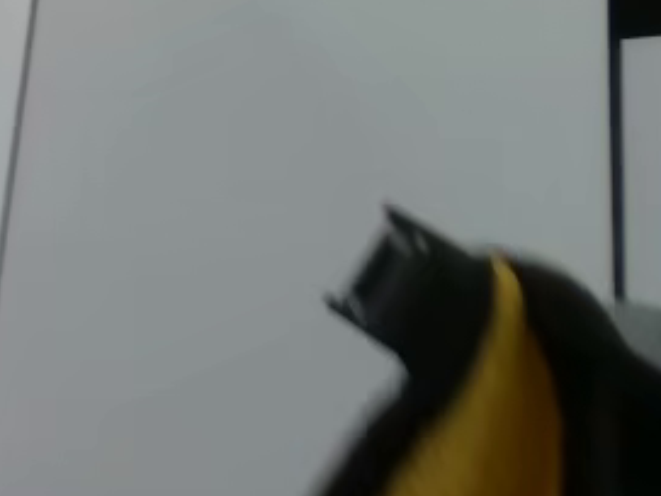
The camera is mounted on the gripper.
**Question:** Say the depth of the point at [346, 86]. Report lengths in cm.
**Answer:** About 98.2 cm.

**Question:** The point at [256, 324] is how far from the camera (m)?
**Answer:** The depth is 0.935 m.

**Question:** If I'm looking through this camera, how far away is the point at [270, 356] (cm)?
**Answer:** It's 92.7 cm away.

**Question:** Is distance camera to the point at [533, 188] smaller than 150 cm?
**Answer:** yep

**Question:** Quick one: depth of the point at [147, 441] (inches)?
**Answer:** Close to 36.2 in.

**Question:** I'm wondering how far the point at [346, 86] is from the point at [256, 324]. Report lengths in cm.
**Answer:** Roughly 17.3 cm.

